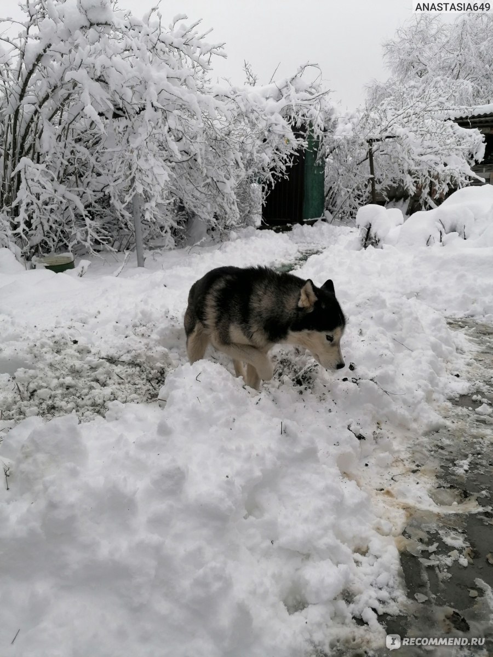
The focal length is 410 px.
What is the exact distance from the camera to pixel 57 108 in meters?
7.97

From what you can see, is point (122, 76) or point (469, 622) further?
point (122, 76)

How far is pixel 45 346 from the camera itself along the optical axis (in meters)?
4.39

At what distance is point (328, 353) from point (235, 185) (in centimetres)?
823

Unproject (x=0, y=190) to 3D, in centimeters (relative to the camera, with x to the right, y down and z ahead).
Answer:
(-481, -269, 806)

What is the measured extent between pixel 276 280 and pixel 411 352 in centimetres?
189

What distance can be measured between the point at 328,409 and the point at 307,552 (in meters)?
1.61

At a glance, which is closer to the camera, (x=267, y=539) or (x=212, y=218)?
(x=267, y=539)

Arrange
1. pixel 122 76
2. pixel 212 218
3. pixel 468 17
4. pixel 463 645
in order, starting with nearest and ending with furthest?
pixel 463 645 → pixel 122 76 → pixel 212 218 → pixel 468 17

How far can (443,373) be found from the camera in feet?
15.3

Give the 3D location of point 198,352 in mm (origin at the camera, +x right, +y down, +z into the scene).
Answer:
(-505, 251, 4348)

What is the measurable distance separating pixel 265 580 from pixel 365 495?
3.18ft

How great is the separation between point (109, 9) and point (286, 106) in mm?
6809

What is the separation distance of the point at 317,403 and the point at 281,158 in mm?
12085

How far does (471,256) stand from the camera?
296 inches

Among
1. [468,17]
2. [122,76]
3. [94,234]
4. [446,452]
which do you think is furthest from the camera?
[468,17]

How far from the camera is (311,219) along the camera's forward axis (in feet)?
51.6

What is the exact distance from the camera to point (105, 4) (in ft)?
23.1

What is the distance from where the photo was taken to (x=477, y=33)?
29.8 meters

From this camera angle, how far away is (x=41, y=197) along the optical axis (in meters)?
7.98

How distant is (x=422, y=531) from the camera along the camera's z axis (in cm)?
264

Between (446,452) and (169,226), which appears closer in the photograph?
(446,452)

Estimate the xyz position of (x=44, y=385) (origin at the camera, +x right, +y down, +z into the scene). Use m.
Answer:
(-1.90, 0.53, 3.89)
